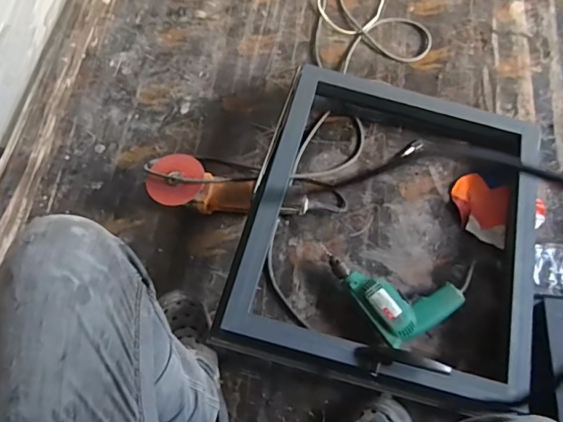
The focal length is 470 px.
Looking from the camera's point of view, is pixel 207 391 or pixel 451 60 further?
pixel 451 60

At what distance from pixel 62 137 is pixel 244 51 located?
0.449m

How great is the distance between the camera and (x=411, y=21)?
3.660 feet

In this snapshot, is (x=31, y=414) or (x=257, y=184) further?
(x=257, y=184)

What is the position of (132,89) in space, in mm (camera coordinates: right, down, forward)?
(-334, -273, 1063)

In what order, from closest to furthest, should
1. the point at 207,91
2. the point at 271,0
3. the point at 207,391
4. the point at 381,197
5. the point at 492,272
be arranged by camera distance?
the point at 207,391, the point at 492,272, the point at 381,197, the point at 207,91, the point at 271,0

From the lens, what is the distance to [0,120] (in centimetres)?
106.0

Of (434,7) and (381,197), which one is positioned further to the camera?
(434,7)

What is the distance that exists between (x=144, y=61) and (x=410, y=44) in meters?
0.619

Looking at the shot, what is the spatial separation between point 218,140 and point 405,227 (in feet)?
1.411

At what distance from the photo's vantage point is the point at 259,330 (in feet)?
2.355

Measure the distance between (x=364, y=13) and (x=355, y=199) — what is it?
49.9cm

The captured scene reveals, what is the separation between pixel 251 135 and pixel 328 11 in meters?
0.391

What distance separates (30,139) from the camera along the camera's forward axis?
101.9 cm

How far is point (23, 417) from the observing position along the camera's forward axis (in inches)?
14.45

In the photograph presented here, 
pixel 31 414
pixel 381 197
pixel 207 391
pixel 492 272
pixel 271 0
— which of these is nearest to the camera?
pixel 31 414

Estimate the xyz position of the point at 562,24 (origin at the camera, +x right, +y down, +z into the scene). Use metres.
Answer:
(0.661, -0.438, 1.095)

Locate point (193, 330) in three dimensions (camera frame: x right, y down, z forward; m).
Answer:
(-0.145, 0.197, 0.770)

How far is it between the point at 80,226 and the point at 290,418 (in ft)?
1.682

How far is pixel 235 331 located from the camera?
70.9 centimetres

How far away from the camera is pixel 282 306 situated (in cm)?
84.2

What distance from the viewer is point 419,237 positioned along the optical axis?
88.5 cm

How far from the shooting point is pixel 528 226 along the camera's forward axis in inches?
32.53
